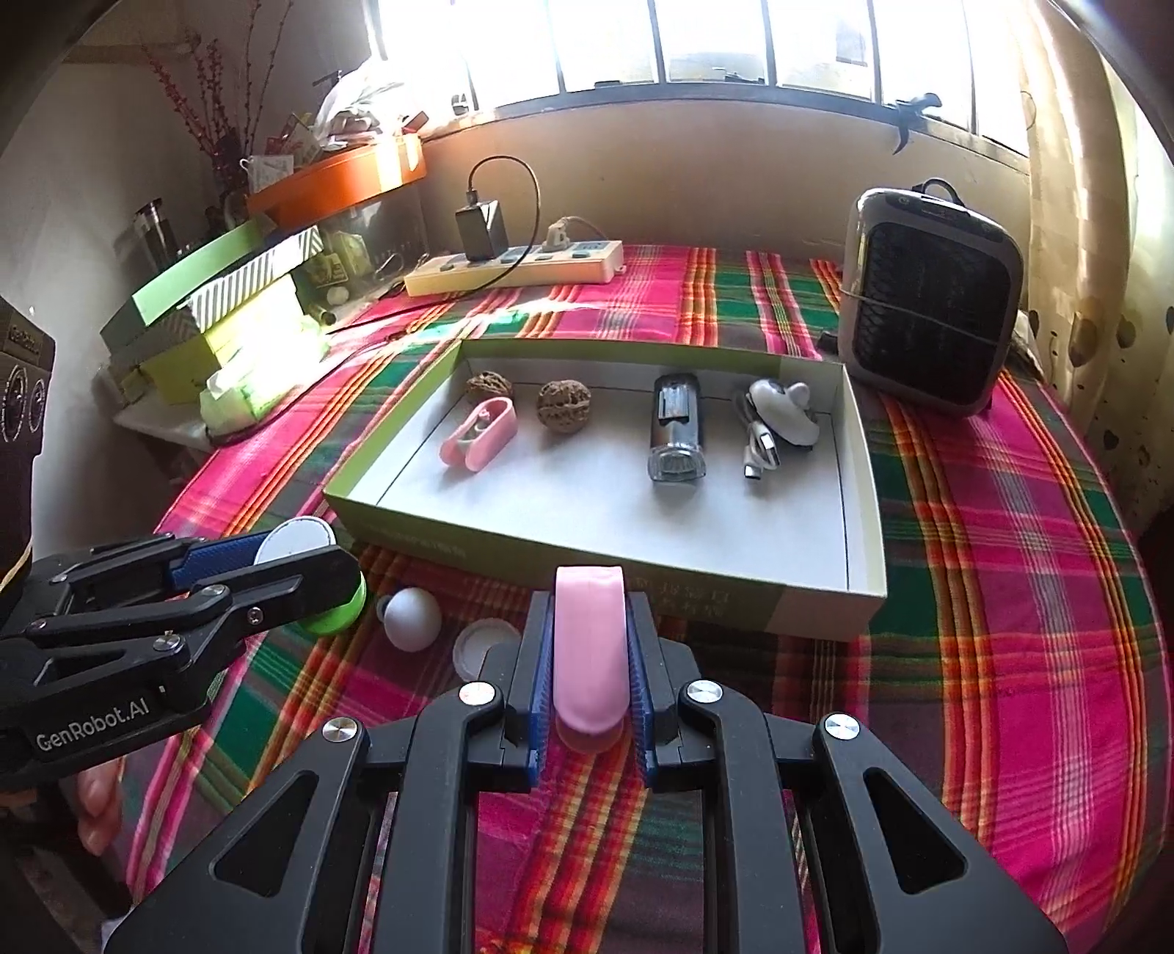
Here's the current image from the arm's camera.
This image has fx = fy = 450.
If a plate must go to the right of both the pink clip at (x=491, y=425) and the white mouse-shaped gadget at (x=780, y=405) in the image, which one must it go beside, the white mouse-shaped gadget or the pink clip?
the white mouse-shaped gadget

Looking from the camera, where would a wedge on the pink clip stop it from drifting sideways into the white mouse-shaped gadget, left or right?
right

